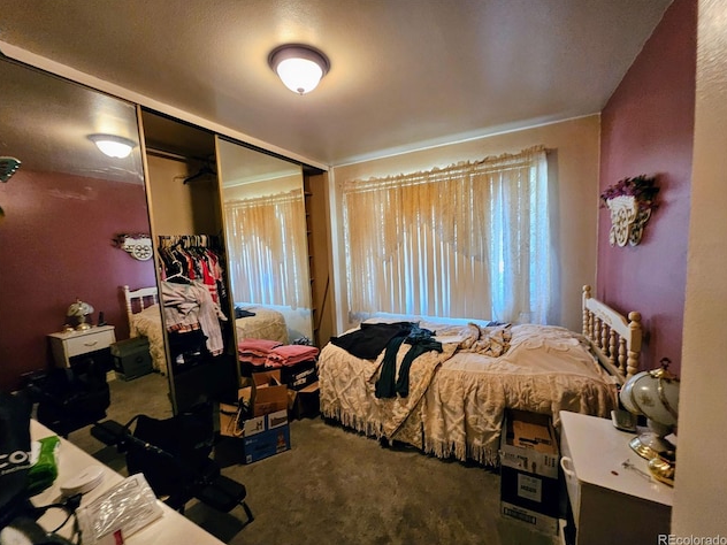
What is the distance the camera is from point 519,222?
263cm

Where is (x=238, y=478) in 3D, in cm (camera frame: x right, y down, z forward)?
(-82, 136, 184)

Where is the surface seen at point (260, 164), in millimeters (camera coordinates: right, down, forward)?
(-1063, -1112, 2911)

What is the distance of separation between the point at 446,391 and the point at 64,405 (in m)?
2.13

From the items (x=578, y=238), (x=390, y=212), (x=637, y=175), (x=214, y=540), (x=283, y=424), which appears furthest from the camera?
(x=390, y=212)

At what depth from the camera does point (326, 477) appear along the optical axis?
1817mm

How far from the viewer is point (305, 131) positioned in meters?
2.55

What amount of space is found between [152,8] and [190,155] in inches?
50.2

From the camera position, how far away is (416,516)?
152 centimetres

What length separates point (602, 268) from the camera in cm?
231

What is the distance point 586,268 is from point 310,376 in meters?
2.73

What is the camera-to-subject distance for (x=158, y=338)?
1917 mm

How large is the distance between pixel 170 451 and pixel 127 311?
90 cm

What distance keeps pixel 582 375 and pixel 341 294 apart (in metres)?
2.69

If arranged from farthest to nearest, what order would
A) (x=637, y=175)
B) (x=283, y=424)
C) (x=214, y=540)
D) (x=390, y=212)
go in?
(x=390, y=212), (x=283, y=424), (x=637, y=175), (x=214, y=540)

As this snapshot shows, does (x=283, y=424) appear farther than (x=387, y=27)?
Yes

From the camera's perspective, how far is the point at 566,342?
2051 mm

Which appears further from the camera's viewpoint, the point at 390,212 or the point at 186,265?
the point at 390,212

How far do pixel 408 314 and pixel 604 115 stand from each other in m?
2.48

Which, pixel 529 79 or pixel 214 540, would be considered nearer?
pixel 214 540

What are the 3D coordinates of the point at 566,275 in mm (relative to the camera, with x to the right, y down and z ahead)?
(1879, 28, 2580)

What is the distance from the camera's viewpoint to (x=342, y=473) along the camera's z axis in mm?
1853

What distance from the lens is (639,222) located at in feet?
4.98
